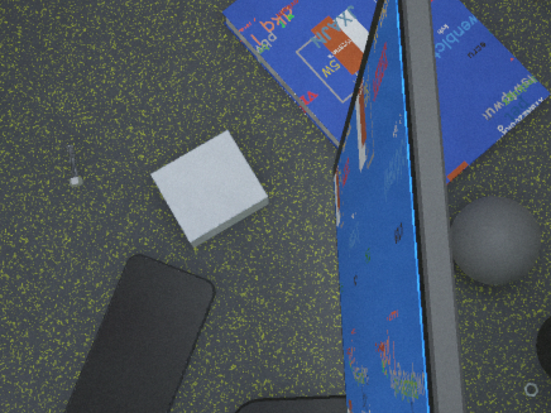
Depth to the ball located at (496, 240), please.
Approximately 24.4 in
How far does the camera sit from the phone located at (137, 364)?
Approximately 26.1 in
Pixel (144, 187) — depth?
Approximately 27.4 in
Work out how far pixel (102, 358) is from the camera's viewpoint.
Approximately 26.1 in
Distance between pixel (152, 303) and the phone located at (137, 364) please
Approximately 1.9 in
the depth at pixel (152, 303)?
Approximately 26.4 in
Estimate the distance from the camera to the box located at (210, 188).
Approximately 26.0 in
